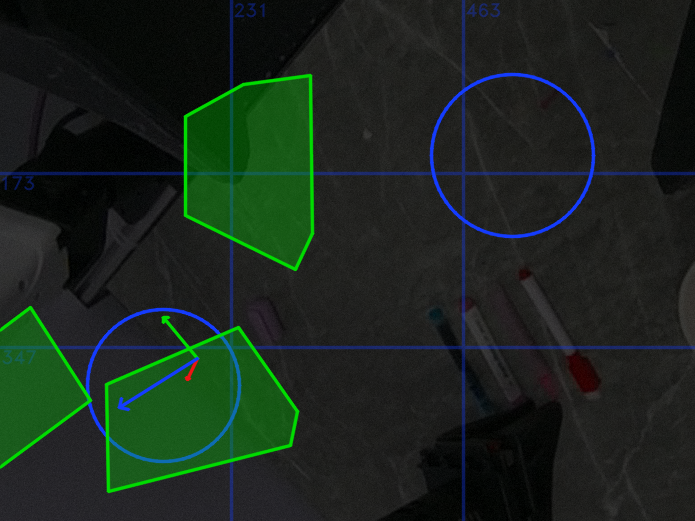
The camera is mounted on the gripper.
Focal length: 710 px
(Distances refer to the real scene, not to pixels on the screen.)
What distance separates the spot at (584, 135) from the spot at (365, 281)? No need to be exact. 9 in
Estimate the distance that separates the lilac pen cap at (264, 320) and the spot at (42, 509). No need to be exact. 12 in
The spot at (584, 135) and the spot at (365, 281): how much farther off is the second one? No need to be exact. 7 in
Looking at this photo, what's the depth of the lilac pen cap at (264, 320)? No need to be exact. 26 in
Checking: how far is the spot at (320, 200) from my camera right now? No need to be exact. 22 in
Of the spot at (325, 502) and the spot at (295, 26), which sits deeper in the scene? The spot at (325, 502)
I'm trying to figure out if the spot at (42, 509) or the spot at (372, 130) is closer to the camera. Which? The spot at (372, 130)
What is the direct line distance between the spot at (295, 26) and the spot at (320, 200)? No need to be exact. 5 in
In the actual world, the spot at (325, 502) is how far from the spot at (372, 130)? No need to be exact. 19 in
